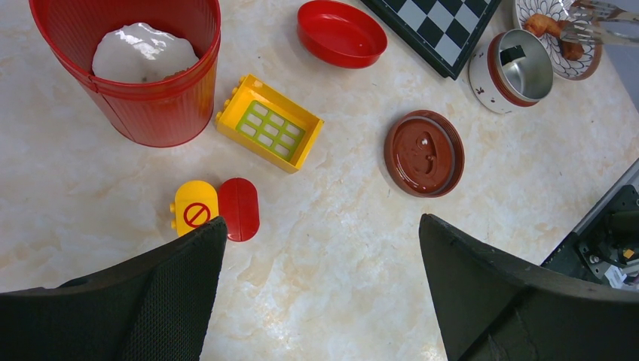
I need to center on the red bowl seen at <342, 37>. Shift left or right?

Right

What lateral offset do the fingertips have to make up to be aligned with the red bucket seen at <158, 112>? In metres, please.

0.121 metres to the left

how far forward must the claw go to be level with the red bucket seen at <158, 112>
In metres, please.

Approx. 0.108 metres

